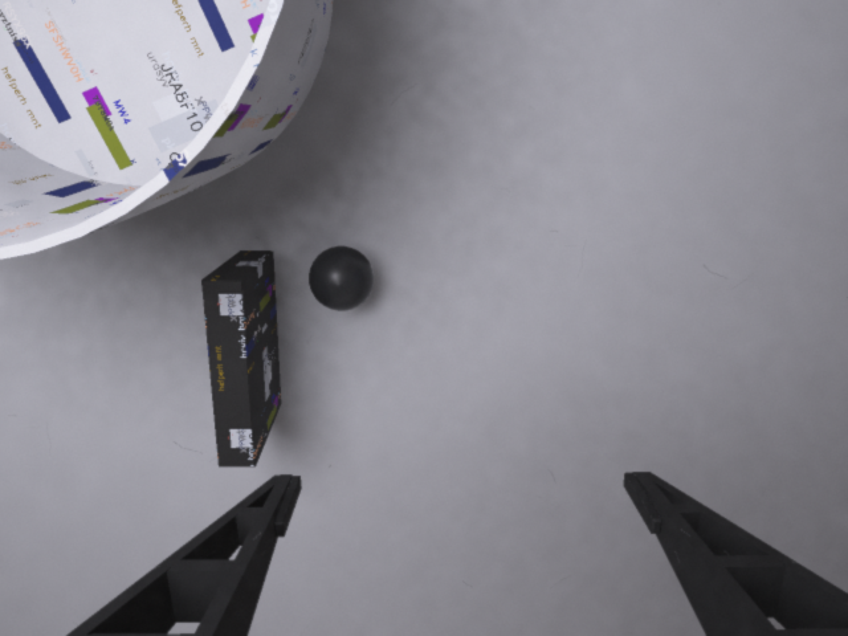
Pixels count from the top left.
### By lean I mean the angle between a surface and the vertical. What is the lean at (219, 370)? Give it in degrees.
90°.

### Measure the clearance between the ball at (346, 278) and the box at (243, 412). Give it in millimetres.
24 millimetres.

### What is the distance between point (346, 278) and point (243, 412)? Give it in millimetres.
93 millimetres.

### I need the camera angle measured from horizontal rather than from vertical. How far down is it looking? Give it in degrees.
72°.

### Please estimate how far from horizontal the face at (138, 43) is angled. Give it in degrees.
0°.

